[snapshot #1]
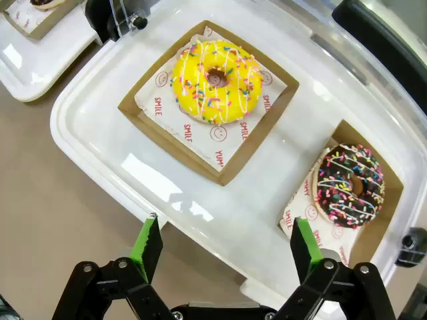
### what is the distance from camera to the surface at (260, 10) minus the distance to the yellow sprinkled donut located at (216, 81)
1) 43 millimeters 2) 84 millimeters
1)

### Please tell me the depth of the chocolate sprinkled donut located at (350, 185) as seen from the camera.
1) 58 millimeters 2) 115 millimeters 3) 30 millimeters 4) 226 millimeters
4)

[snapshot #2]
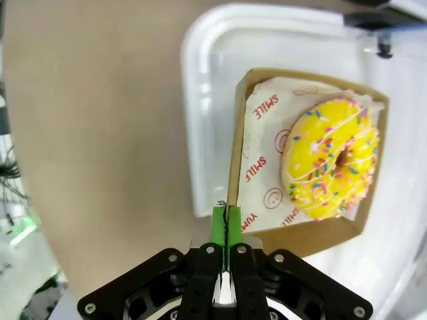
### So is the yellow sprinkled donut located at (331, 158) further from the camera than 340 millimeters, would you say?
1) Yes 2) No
2)

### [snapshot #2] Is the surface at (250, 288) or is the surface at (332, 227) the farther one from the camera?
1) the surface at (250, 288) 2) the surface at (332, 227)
2)

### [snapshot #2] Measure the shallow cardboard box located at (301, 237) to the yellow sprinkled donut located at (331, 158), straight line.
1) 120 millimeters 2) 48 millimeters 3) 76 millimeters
3)

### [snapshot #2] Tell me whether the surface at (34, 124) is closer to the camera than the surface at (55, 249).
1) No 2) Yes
2)

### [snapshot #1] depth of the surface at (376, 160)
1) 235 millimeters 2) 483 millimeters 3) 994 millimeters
1)

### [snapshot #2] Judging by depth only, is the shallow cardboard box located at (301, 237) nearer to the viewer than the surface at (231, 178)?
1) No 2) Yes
1)

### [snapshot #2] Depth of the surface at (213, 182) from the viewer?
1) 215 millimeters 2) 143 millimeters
1)

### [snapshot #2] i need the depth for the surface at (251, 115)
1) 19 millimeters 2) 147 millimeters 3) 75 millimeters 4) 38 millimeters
2)

